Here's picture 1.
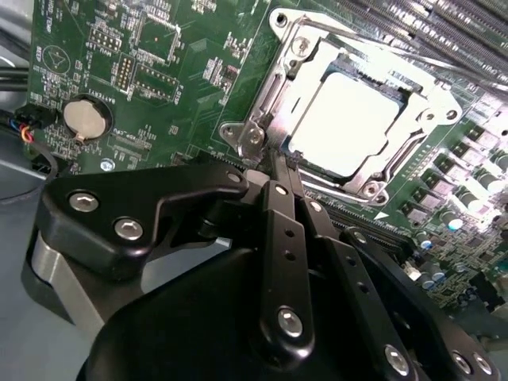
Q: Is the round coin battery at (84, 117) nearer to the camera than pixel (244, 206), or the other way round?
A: Pixel (244, 206)
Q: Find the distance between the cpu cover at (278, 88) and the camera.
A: Approx. 5.5 inches
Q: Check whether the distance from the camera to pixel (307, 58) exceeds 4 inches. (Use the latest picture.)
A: Yes
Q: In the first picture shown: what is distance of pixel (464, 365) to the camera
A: Approx. 3.0 inches
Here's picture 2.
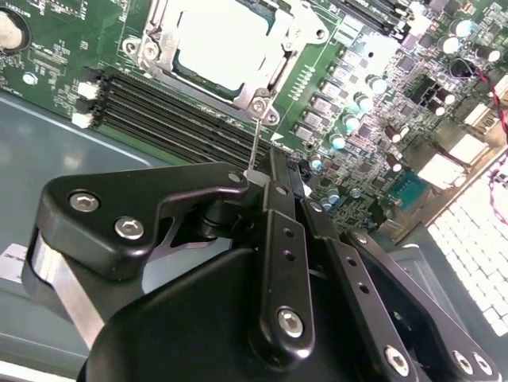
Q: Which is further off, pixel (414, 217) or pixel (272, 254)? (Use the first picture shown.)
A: Pixel (414, 217)
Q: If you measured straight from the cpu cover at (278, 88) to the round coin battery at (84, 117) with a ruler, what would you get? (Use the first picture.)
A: Approx. 3.7 inches
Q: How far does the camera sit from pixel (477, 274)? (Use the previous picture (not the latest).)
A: Approx. 8.3 inches
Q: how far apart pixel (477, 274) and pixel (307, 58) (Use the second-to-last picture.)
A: Approx. 7.4 inches
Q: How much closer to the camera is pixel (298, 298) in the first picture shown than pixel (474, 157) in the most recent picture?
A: 4.4 inches
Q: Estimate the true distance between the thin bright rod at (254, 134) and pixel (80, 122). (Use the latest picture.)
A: Approx. 4.3 inches
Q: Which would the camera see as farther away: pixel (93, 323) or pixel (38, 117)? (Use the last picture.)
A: Pixel (38, 117)
